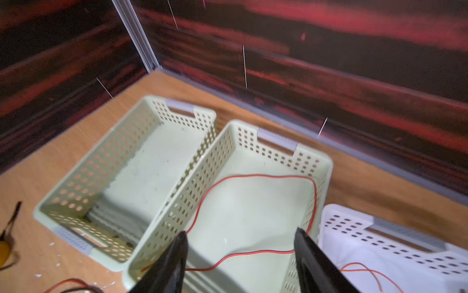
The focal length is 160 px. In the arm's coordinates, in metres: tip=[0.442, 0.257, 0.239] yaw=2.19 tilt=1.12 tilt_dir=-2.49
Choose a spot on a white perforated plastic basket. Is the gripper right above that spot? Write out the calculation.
White perforated plastic basket: at (428, 269)
Where the gripper would land: (246, 263)
Offset right in the picture ≈ 0.270 m
Offset up in the picture ≈ -0.009 m
Picture right, in the arm's axes = (cos(yaw), sin(yaw)) = (cos(2.19), sin(2.19)) = (-0.580, 0.814)
Picture up, in the arm's axes = (-sin(yaw), cos(yaw)) = (-0.814, -0.580)
Move = offset right × picture right + offset up × picture up = 0.270 × (-0.580, 0.814) + (-0.009) × (-0.814, -0.580) = (-0.149, 0.225) m
Goal = tip + move = (0.442, 0.257) + (-0.149, 0.225) = (0.293, 0.482) m
Length of the move = √((-0.149)² + 0.225²) = 0.270 m
Lined up (within 0.02 m)? 0.270 ≥ 0.02, so no
